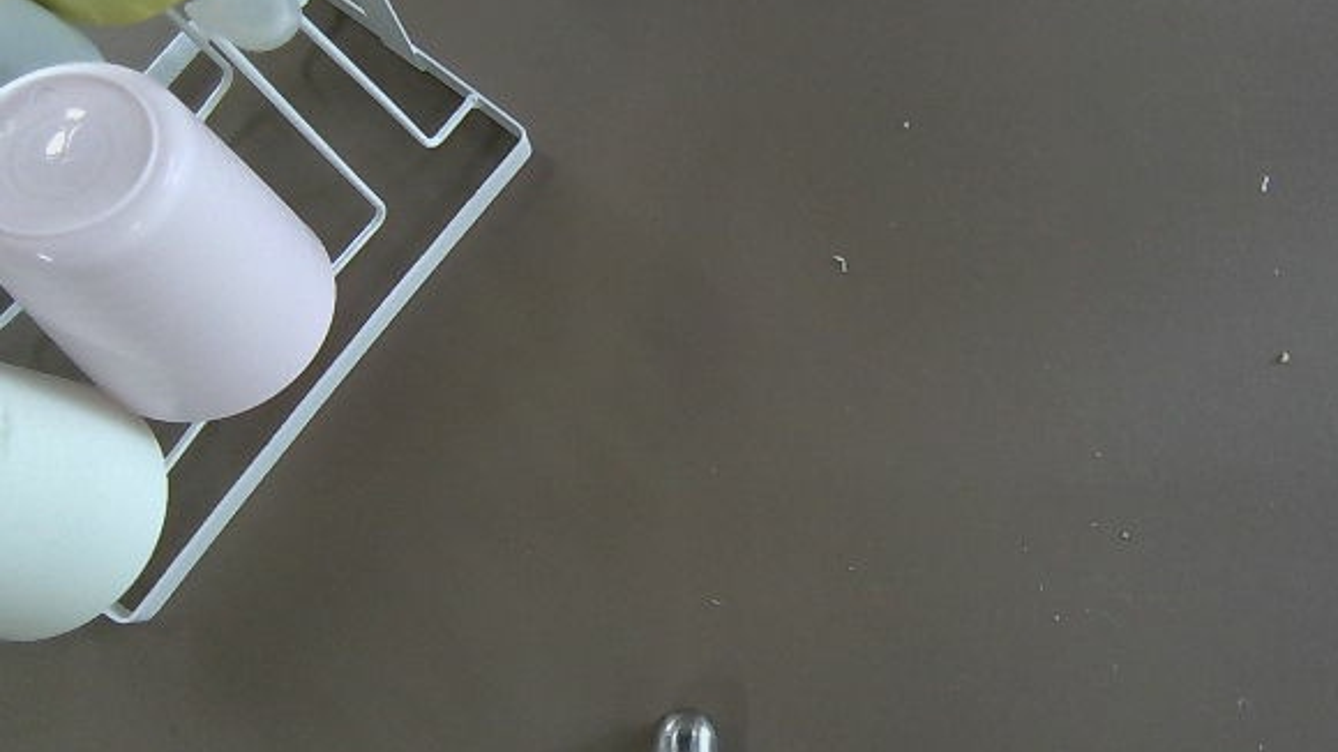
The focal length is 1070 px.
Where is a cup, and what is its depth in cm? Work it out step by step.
Position in the image: (151, 250)
Edges: (46, 334), (230, 150)
Size in the image = sqrt((230 - 46)**2 + (334 - 150)**2) = 260 px
Real size ~ 6.5 cm
Depth = focal length * real size / size in the image = 1070 * 6.5 / 260 = 26.8 cm
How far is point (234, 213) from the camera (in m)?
0.272
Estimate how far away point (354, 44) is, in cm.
42.6
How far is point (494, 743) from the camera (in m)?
0.385
